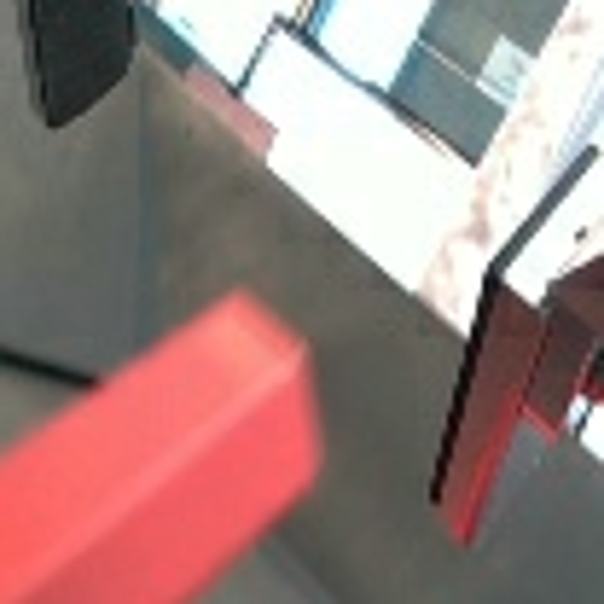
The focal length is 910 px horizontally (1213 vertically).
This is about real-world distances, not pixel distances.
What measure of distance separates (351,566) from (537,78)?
0.913ft

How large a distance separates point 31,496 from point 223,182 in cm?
52.3

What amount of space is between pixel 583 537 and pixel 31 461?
1.466 feet

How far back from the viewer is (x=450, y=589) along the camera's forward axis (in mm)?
530

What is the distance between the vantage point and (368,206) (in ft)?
8.28

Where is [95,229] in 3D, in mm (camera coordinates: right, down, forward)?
(-131, -34, 574)

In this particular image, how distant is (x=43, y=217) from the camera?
519 millimetres

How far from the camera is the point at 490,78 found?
3.24m

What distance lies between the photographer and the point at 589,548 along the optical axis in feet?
1.70

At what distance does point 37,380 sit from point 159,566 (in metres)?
0.37

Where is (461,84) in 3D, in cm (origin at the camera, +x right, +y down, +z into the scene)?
(54.2, -55.6, 326.6)

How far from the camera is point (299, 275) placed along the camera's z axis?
1.996 feet

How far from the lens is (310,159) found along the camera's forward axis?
263.0cm

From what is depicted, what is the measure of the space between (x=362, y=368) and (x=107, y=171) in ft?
0.64

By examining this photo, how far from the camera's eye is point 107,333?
1.846 feet

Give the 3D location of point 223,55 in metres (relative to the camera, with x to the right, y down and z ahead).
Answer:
(-0.303, -0.695, 3.509)

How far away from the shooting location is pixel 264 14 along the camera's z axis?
11.443ft

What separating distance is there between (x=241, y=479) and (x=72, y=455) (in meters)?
0.03
